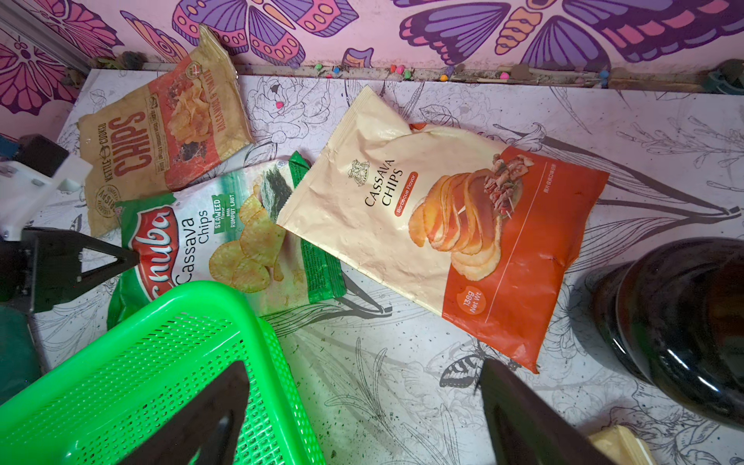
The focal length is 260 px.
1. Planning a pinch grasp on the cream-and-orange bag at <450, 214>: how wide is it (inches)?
Approximately 7.2 in.
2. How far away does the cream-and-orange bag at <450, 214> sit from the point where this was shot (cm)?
Somewhere near 27.8 cm.
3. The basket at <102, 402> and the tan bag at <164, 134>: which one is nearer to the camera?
The basket is nearer.
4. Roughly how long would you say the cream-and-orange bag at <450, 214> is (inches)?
11.0 in.
